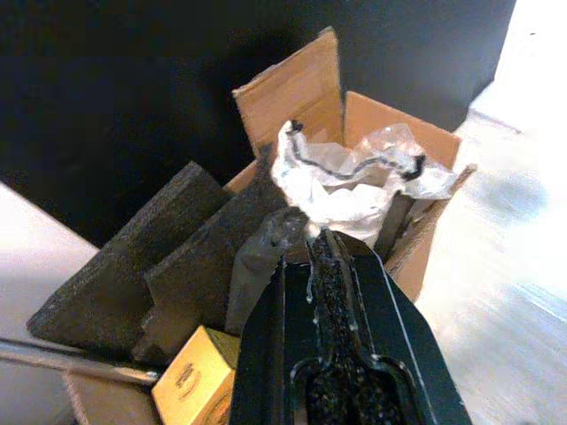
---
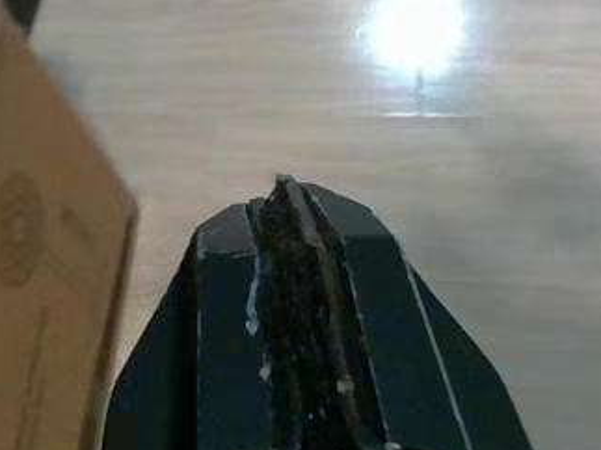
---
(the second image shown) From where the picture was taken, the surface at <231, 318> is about 7.2 centimeters away.
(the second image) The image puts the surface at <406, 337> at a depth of 7.1 centimeters.
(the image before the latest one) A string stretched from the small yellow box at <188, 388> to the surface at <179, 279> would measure 12.0 centimeters.
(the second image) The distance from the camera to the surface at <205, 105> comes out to 84.0 centimeters.
